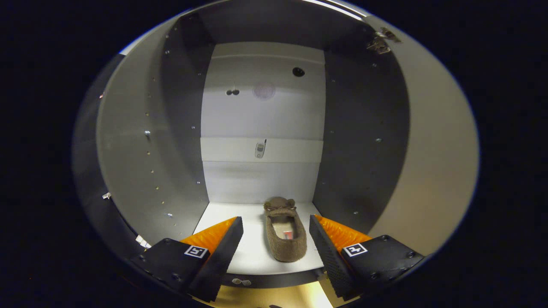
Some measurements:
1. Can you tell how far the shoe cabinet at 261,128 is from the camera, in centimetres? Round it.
~36 centimetres
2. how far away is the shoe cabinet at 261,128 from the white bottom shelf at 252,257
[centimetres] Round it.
~35 centimetres
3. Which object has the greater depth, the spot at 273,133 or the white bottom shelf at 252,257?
the spot at 273,133
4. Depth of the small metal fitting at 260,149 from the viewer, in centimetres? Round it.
~37 centimetres
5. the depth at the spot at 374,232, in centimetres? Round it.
~16 centimetres
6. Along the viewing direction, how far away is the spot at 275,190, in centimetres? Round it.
~42 centimetres
